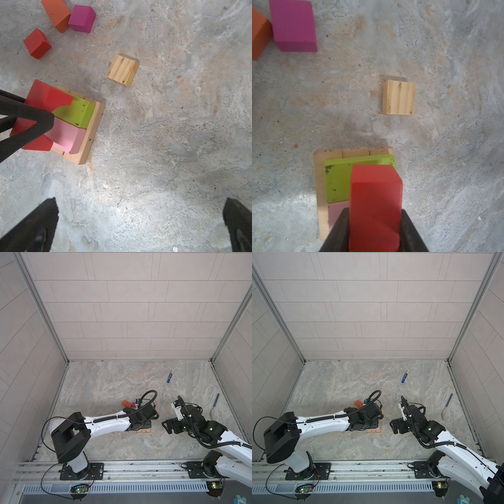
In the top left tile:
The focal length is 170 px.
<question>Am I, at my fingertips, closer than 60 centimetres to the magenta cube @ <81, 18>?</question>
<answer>yes</answer>
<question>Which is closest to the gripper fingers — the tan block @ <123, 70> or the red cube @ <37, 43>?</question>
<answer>Go with the tan block.</answer>
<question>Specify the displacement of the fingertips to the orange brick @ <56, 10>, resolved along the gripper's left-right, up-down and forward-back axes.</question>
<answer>12.2 centimetres left, 9.9 centimetres up and 23.5 centimetres forward.</answer>
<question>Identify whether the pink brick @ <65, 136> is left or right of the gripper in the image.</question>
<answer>Hmm, left.</answer>
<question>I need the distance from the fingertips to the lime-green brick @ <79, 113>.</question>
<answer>Distance is 13.4 centimetres.</answer>
